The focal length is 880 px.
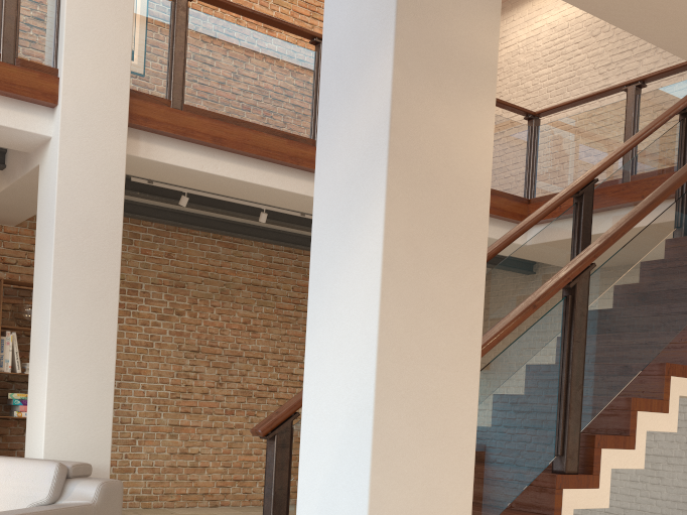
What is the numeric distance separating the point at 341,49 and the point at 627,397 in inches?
84.8

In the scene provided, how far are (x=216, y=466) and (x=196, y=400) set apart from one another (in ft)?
2.51

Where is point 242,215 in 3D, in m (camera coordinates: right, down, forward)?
(-0.92, -0.37, 8.40)

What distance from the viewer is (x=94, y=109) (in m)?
6.30

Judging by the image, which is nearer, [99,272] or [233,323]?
[99,272]

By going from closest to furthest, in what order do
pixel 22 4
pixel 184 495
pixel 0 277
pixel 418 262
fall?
pixel 418 262, pixel 22 4, pixel 0 277, pixel 184 495

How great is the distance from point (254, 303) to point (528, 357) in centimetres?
660

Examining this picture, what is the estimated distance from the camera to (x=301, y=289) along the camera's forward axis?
10.5m

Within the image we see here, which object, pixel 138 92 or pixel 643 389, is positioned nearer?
pixel 643 389

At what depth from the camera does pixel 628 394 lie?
4.46m

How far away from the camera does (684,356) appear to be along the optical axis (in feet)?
14.8

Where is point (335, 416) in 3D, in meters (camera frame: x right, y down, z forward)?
(-0.03, 0.53, 2.93)

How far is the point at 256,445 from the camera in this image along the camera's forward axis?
9.96 m

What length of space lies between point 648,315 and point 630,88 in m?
4.00

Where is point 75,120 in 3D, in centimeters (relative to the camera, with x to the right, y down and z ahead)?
(-175, -87, 622)

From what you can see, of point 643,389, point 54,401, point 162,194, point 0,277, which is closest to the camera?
point 643,389

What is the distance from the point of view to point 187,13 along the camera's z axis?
6894 millimetres

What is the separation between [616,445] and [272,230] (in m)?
6.02

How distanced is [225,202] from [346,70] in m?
5.31

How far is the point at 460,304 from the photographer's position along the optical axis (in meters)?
3.00

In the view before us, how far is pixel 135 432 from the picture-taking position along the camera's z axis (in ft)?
30.3

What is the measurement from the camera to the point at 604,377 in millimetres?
4106
